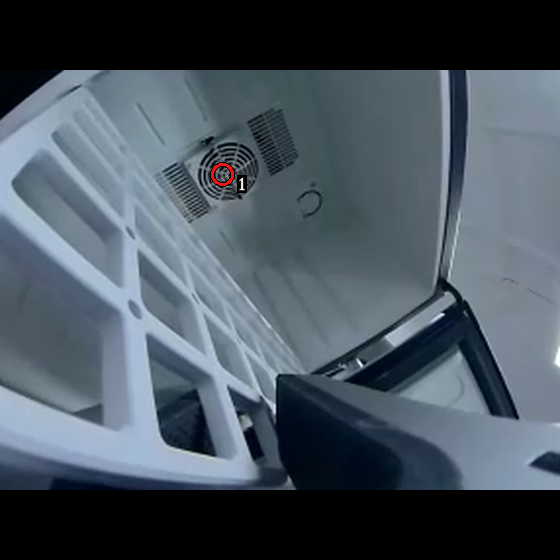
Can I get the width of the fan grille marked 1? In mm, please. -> 82 mm
